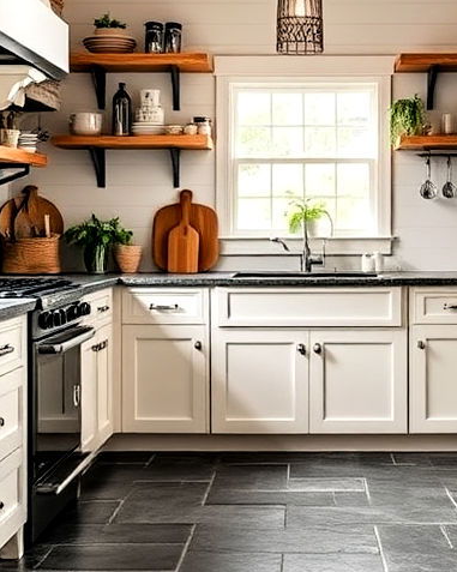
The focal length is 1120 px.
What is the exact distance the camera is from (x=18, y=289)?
14.0 feet

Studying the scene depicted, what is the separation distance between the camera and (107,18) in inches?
240

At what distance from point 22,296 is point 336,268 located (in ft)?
8.83

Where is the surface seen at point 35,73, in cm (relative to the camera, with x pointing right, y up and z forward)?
(-74, 82, 435)

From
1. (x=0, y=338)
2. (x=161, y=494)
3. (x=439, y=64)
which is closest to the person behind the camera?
(x=0, y=338)

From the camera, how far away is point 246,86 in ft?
20.8

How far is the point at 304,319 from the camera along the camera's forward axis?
18.5 ft

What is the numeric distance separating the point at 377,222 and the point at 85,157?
5.49 ft

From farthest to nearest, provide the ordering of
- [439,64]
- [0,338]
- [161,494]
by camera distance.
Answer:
[439,64], [161,494], [0,338]

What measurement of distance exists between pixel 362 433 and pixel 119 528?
1.73 m

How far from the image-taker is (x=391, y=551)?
155 inches

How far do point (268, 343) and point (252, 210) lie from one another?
1.03m

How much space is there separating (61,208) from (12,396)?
2662 mm

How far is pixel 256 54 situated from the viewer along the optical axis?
20.5ft

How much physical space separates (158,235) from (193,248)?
237mm

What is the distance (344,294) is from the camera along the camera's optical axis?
560cm

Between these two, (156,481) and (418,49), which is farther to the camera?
(418,49)

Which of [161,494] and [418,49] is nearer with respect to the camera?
[161,494]

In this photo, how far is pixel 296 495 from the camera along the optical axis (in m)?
4.80

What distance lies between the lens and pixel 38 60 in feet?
13.5

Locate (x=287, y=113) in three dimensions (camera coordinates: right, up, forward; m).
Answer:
(0.34, 0.98, 6.38)

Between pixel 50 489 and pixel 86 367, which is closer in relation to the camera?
pixel 50 489

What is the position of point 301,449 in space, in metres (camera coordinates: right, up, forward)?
(0.38, -0.84, 5.75)
